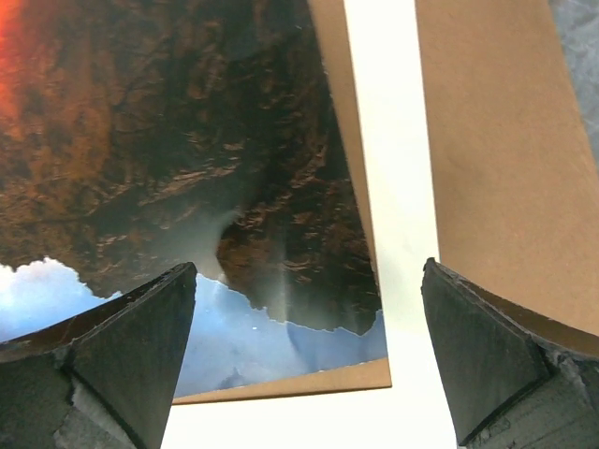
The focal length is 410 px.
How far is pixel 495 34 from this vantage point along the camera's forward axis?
0.148 metres

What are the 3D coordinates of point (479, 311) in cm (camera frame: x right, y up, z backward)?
(4.4, -2.1, -9.6)

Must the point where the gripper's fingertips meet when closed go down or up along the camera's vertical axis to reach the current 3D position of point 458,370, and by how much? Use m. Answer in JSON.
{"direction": "down", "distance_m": 0.024}

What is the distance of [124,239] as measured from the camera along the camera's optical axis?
0.589 ft

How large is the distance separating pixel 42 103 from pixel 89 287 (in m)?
0.082

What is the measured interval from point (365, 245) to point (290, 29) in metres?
0.090

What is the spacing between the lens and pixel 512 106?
15.1 cm

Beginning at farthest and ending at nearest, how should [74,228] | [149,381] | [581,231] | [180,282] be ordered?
[74,228]
[581,231]
[180,282]
[149,381]

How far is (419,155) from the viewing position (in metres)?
0.158

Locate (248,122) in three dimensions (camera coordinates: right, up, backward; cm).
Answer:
(-2.0, 4.1, -16.4)

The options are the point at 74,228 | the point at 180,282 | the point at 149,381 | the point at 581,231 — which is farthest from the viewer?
the point at 74,228

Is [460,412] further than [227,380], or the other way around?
[227,380]

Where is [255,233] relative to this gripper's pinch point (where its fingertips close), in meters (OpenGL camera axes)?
(-0.022, 0.014, -0.022)

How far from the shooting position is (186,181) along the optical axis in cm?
17.2

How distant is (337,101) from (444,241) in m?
0.071

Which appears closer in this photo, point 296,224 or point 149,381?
point 149,381

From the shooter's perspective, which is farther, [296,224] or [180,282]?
[296,224]

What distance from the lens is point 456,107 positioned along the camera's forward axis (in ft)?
0.505

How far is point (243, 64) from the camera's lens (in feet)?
0.528

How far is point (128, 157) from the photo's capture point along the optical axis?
6.82 inches

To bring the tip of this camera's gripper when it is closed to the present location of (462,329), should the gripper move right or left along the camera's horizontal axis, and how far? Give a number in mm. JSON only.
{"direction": "right", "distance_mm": 41}

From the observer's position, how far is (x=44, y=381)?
0.217 feet

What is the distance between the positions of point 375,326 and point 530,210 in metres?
0.078

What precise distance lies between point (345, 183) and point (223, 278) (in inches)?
2.62

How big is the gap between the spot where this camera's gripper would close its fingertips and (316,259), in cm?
2.1

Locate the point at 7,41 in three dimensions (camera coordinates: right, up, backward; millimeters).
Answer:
(-121, 76, -171)

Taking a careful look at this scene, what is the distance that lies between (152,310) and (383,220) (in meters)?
0.095
